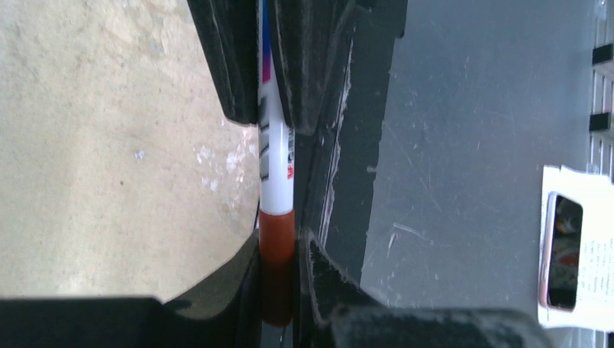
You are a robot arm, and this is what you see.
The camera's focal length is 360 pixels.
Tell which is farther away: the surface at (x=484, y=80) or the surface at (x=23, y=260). The surface at (x=484, y=80)
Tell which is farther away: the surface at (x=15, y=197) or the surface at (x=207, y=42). The surface at (x=15, y=197)
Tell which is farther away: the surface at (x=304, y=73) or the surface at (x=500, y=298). The surface at (x=500, y=298)
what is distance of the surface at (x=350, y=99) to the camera About 33.9 centimeters
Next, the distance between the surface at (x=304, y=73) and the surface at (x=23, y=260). About 23.9 centimeters
